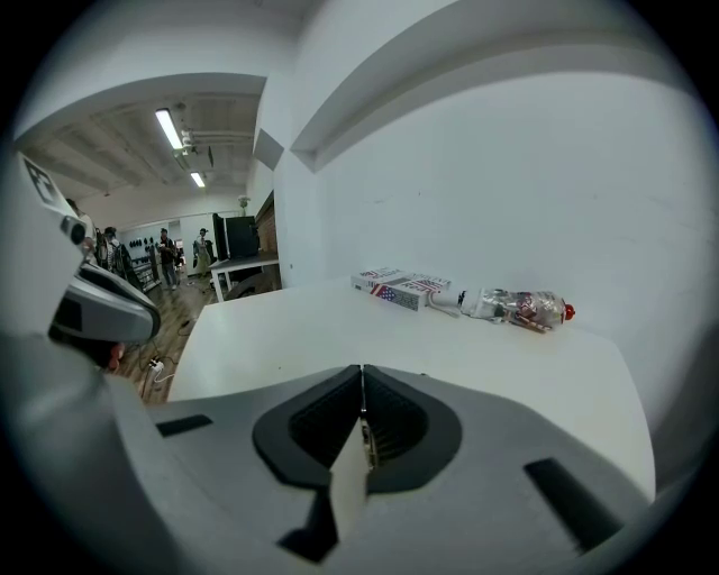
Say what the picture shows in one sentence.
The picture shows a gripper in front of a white table with a few items on it, in a white-walled room with people in the background.
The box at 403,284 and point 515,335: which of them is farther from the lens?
box at 403,284
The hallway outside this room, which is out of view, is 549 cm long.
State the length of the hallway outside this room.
The hallway is 549 cm long.
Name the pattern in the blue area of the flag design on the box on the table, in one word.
Stars
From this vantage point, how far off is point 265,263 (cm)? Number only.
155.1
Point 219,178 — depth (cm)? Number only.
359.6
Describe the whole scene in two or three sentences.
A fisheye view looks past a grey and black gripper towards a white table against a white wall, with a printed box and a clear, red-capped item lying on it. To the left, the room opens into a larger space with a wooden floor and ceiling lights. A few people are standing in the background there.
